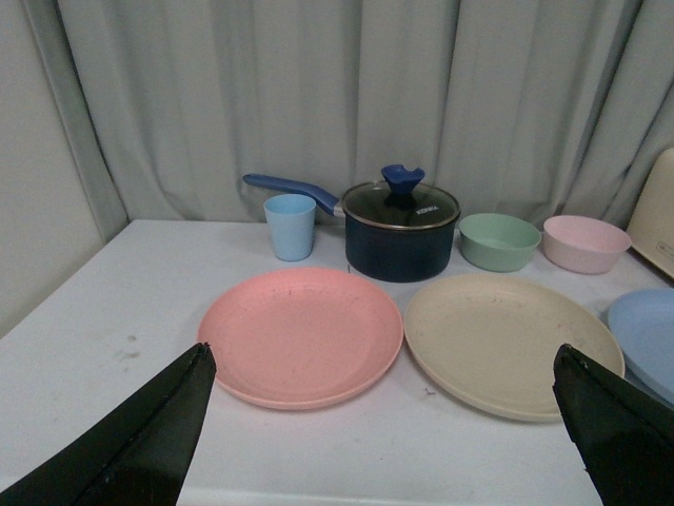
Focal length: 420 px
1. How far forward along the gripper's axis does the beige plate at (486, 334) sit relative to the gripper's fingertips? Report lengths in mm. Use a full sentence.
Depth-wise, along the approach, the beige plate at (486, 334) lies in front of the fingers by 299 millimeters.
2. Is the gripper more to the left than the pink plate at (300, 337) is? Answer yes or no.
no
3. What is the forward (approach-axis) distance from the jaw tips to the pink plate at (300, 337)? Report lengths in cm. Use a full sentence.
The along-axis distance from the fingertips to the pink plate at (300, 337) works out to 29.6 centimeters.
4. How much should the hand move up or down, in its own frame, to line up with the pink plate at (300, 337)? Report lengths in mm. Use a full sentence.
For the arm to point straight at the pink plate at (300, 337), its up/down shift in the gripper's own frame is 250 millimeters down.
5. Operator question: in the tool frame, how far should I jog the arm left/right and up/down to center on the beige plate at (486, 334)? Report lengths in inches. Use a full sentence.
The alignment correction needed for the beige plate at (486, 334) in the gripper frame is 6.5 inches right and 9.8 inches down.
